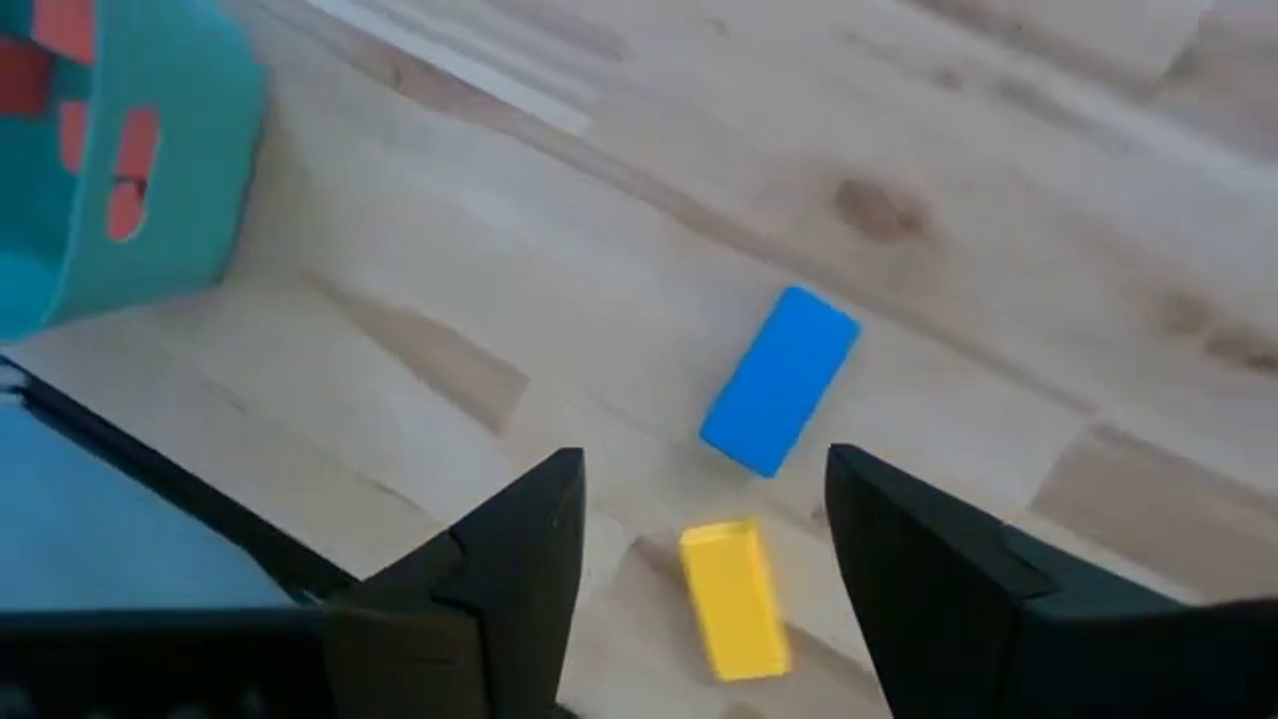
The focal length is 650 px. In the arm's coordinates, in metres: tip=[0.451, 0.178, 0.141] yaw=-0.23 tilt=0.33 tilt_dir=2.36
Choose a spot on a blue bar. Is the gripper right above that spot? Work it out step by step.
Blue bar: pixel (777, 380)
Going straight down, the gripper lands at: (783, 346)
Gap right in the picture ≈ -0.001 m
Gap up in the picture ≈ -0.012 m
Picture right, in the arm's axes = (cos(yaw), sin(yaw)) = (cos(-0.23), sin(-0.23)) = (0.974, -0.228)
Picture up, in the arm's axes = (-sin(yaw), cos(yaw)) = (0.228, 0.974)
Move = gap right × picture right + gap up × picture up = -0.001 × (0.974, -0.228) + (-0.012) × (0.228, 0.974) = (-0.004, -0.011) m
Target = tip + move = (0.451, 0.178) + (-0.004, -0.011) = (0.447, 0.167) m
Distance to move = √((-0.004)² + (-0.011)²) = 0.012 m
Lined up (within 0.02 m)? 0.012 < 0.02, so yes
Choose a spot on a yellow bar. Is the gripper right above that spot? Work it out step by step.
Yellow bar: pixel (733, 598)
Going straight down, the gripper lands at: (783, 346)
Gap right in the picture ≈ -0.014 m
Gap up in the picture ≈ -0.099 m
Picture right, in the arm's axes = (cos(yaw), sin(yaw)) = (cos(-0.23), sin(-0.23)) = (0.974, -0.228)
Picture up, in the arm's axes = (-sin(yaw), cos(yaw)) = (0.228, 0.974)
Move = gap right × picture right + gap up × picture up = -0.014 × (0.974, -0.228) + (-0.099) × (0.228, 0.974) = (-0.036, -0.093) m
Target = tip + move = (0.451, 0.178) + (-0.036, -0.093) = (0.415, 0.085) m
Distance to move = √((-0.036)² + (-0.093)²) = 0.100 m
Lined up (within 0.02 m)? 0.100 ≥ 0.02, so no
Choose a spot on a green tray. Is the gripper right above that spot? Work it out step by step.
Green tray: pixel (120, 180)
Going straight down, the gripper lands at: (783, 346)
Gap right in the picture ≈ -0.219 m
Gap up in the picture ≈ 0.057 m
Picture right, in the arm's axes = (cos(yaw), sin(yaw)) = (cos(-0.23), sin(-0.23)) = (0.974, -0.228)
Picture up, in the arm's axes = (-sin(yaw), cos(yaw)) = (0.228, 0.974)
Move = gap right × picture right + gap up × picture up = -0.219 × (0.974, -0.228) + 0.057 × (0.228, 0.974) = (-0.200, 0.105) m
Target = tip + move = (0.451, 0.178) + (-0.200, 0.105) = (0.251, 0.283) m
Distance to move = √((-0.200)² + 0.105²) = 0.226 m
Lined up (within 0.02 m)? 0.226 ≥ 0.02, so no
